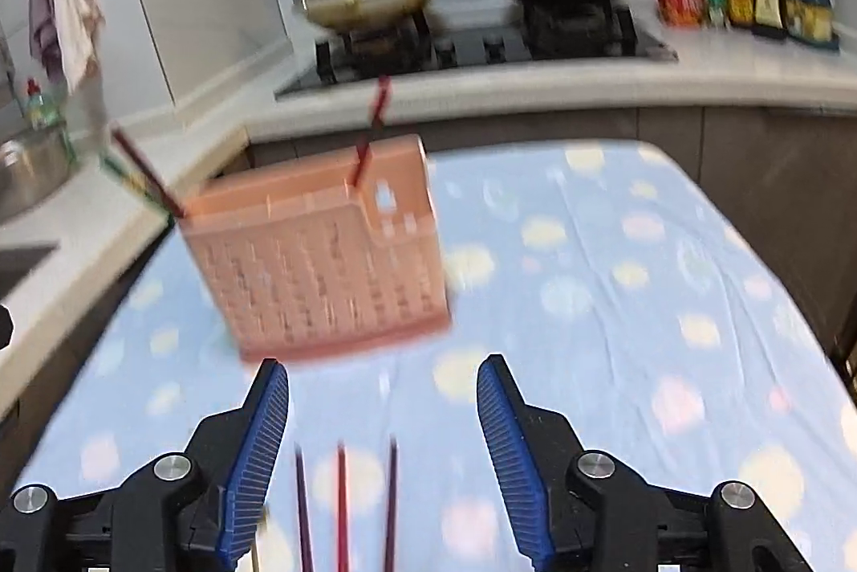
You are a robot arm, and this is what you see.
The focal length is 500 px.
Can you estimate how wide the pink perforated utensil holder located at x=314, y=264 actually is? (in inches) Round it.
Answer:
7 inches.
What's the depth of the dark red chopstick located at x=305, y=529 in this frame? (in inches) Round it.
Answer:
11 inches.
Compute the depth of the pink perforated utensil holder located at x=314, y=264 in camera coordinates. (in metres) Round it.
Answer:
0.36 metres.
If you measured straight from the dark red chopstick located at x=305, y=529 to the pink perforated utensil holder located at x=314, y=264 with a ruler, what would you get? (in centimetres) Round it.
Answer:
18 centimetres.
